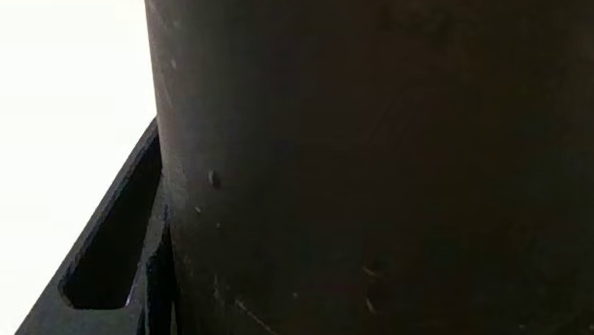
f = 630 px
Looking through the camera, the spot at (81, 148) is about twenty-six centimetres away.
The range from the camera to the spot at (2, 96) is twenty-eight centimetres.
The spot at (11, 58) appears at a camera distance of thirty-one centimetres.
The direct distance between the spot at (17, 21) and the spot at (54, 76) works out to six centimetres.
